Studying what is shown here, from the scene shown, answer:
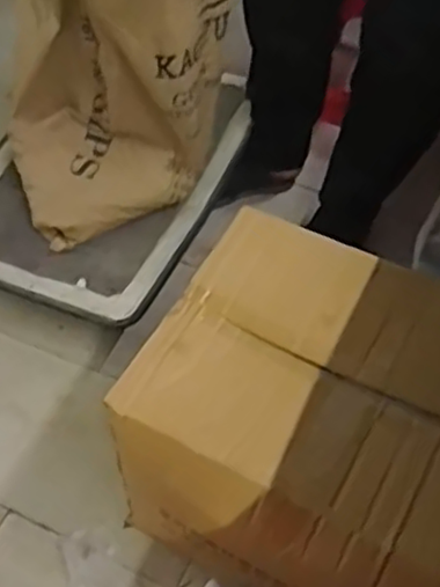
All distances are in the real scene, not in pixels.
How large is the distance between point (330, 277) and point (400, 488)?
29.1 centimetres

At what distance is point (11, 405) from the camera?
135.1cm

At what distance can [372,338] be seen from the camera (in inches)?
36.93

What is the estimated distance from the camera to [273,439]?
87.1 cm

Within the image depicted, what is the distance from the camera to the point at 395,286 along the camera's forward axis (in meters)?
0.969

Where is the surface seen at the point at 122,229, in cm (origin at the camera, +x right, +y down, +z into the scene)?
(-18.5, -11.9, 141.4)

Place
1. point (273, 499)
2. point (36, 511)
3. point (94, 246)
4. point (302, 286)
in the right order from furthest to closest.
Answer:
point (94, 246) → point (36, 511) → point (302, 286) → point (273, 499)

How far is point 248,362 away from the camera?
93.1 cm

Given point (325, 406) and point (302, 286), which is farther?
point (302, 286)

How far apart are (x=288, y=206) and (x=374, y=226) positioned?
213 mm

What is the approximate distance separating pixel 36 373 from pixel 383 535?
2.604 feet

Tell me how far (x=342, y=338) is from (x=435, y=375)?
11.8cm

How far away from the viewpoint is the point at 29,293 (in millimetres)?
1366

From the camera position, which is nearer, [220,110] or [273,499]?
[273,499]

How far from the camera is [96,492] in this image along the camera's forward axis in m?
1.236

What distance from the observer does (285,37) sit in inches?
55.64

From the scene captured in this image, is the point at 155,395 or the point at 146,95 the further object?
the point at 146,95

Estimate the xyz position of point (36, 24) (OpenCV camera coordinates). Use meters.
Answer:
(-0.319, -0.464, 1.306)

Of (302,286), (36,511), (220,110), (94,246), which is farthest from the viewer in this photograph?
(220,110)

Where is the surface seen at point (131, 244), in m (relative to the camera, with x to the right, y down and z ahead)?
(-0.166, -0.090, 1.403)

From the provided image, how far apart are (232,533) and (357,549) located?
0.160m

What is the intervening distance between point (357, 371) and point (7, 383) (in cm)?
72.6

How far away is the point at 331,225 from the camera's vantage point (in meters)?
1.470
